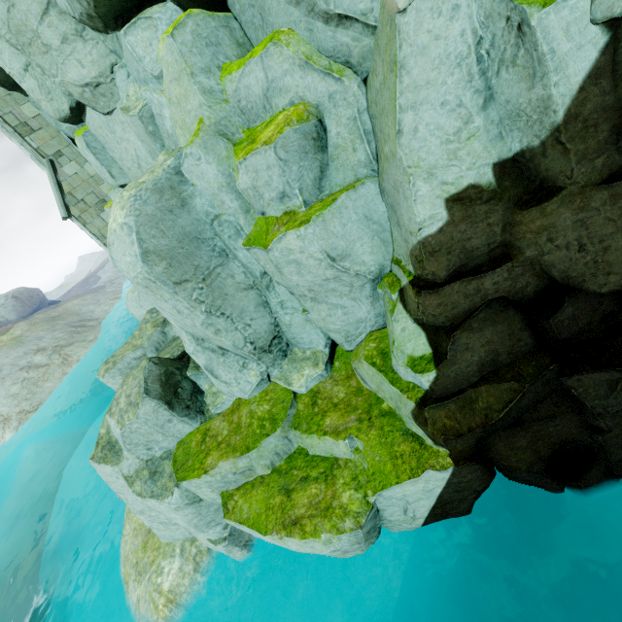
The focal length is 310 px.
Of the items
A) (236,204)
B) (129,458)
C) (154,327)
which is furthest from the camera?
(154,327)

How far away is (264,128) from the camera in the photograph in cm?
504

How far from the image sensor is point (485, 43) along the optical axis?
301cm

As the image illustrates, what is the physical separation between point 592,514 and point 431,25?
8.38 metres

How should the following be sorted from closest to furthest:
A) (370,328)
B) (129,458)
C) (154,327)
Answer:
(370,328)
(129,458)
(154,327)

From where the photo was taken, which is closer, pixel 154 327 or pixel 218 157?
pixel 218 157

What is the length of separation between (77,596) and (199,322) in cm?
1340

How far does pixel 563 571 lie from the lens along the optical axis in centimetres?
564

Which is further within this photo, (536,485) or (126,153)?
(126,153)

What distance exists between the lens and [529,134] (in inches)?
132

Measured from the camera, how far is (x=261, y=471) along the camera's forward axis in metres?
6.85

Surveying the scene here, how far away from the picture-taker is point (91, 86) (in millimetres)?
7422

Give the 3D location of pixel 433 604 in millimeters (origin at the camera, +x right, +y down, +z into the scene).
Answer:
(2469, 5885, 6246)

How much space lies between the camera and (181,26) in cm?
509

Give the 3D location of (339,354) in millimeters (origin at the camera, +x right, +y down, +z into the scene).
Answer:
(704, 1062, 7637)

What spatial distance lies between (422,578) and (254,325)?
6502mm

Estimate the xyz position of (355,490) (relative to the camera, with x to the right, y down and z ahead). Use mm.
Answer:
(785, 3182, 5520)

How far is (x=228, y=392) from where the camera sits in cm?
749

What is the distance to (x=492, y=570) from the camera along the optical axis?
20.1 feet

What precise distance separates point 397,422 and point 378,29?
5.76 metres

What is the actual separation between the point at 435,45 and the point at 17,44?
362 inches

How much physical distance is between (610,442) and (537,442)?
3.42ft

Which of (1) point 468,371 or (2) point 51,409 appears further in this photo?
(2) point 51,409
